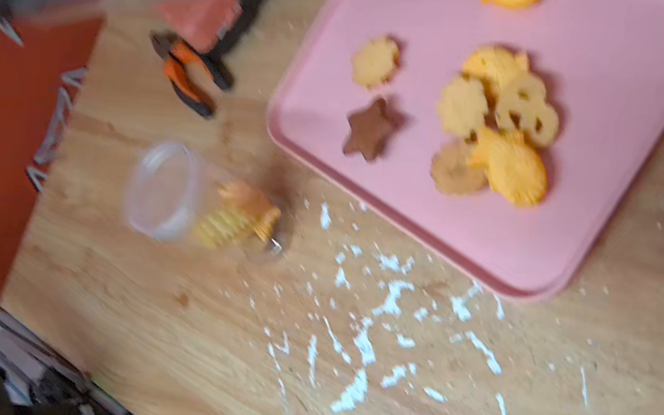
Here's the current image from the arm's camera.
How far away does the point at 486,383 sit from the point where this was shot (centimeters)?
31.2
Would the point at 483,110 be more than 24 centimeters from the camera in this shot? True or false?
true
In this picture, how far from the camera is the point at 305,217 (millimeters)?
437
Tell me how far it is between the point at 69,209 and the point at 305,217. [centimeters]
38.3
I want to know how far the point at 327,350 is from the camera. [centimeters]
38.6
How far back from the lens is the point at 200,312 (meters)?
0.476
